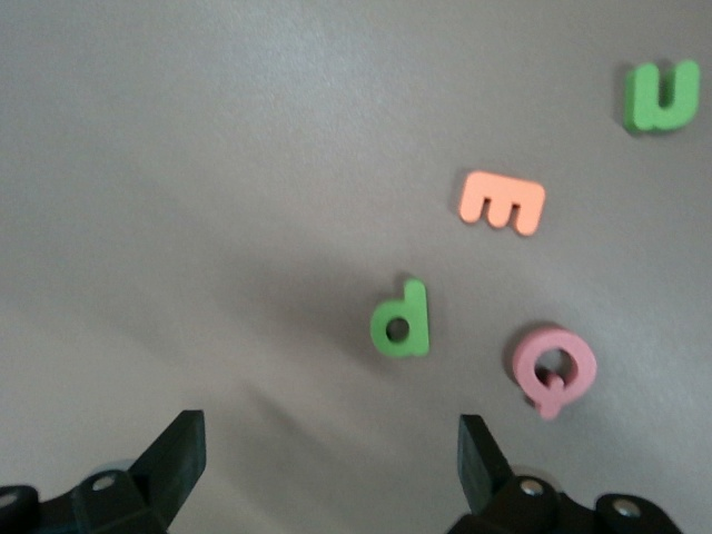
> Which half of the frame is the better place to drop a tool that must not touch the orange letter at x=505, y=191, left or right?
left
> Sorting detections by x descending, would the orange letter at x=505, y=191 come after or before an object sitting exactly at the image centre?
before
